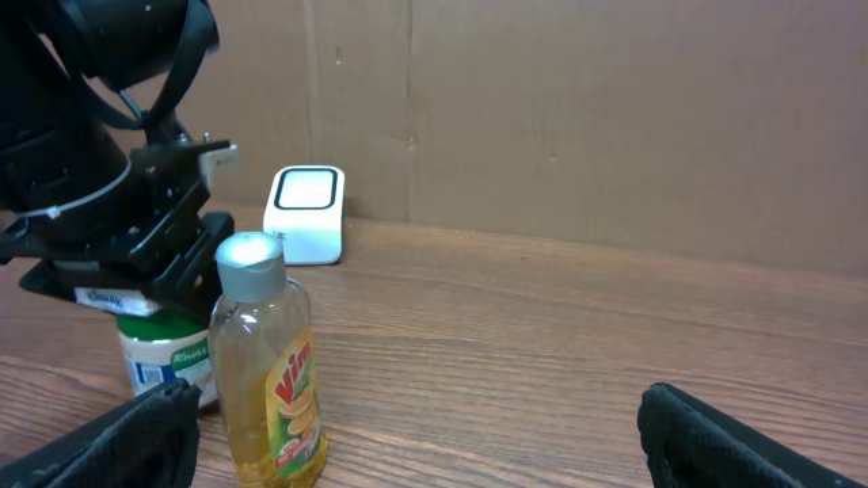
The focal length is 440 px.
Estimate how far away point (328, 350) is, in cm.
39.0
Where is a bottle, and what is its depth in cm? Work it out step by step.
Pixel: (261, 339)
Opposite edges: (213, 367), (313, 355)
Apparent span = sqrt((313 - 213)^2 + (367 - 355)^2) = 101 px
True span ≈ 5.0 cm
Distance from the camera = focal length * true span / apparent span = 440 * 5.0 / 101 = 21.8 cm
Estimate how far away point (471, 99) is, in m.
0.568
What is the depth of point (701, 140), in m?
0.527
